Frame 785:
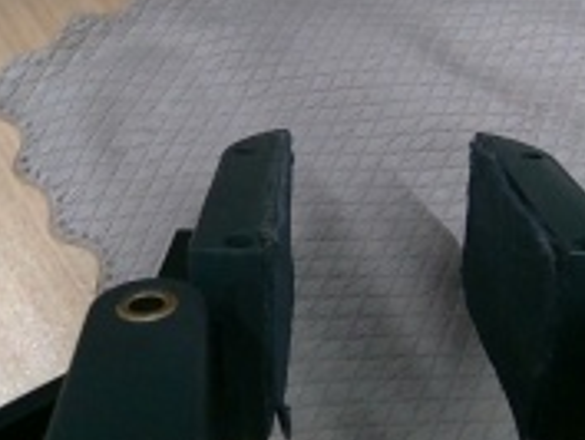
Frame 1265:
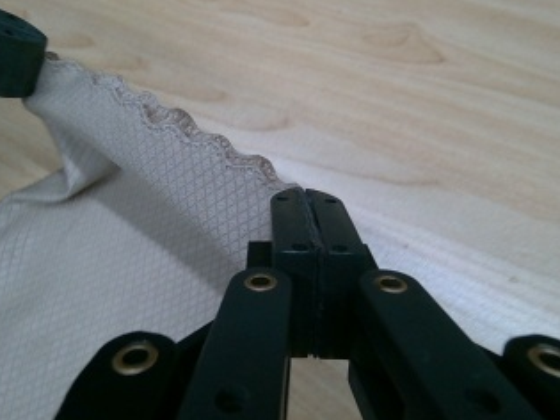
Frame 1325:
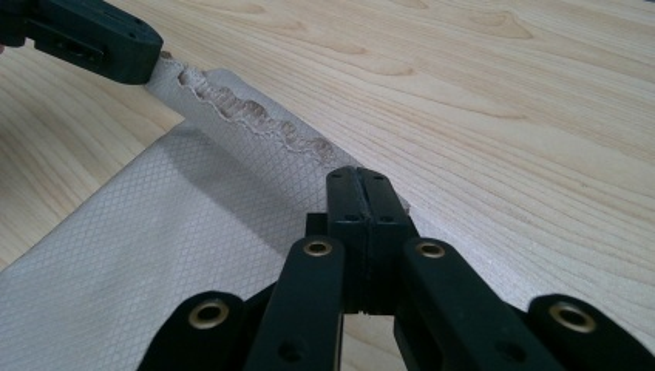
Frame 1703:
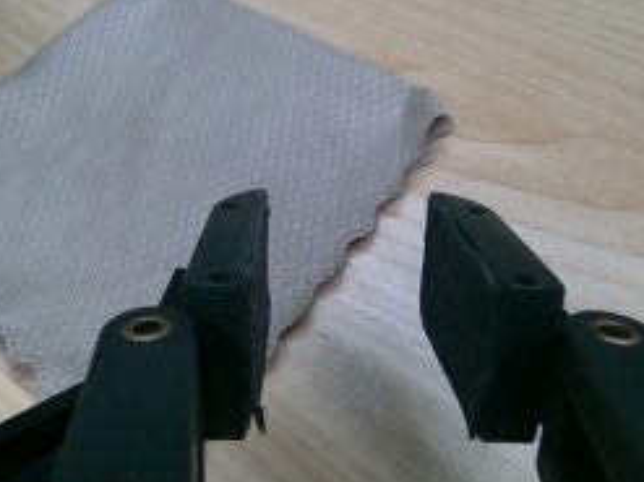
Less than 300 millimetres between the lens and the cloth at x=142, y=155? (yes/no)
yes
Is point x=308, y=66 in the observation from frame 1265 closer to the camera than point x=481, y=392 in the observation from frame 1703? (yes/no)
no
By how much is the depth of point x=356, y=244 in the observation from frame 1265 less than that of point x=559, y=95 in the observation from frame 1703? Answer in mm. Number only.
87
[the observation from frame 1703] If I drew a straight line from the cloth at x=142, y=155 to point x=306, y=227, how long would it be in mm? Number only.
57
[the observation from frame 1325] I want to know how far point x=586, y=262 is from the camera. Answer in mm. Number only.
136
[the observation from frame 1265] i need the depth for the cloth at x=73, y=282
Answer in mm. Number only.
134
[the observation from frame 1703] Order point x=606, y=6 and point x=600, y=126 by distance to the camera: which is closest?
point x=600, y=126
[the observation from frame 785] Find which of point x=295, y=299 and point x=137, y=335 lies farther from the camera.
point x=295, y=299
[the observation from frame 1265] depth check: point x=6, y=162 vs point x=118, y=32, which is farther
point x=118, y=32
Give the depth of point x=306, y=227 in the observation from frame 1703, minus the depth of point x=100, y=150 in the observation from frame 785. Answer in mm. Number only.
27
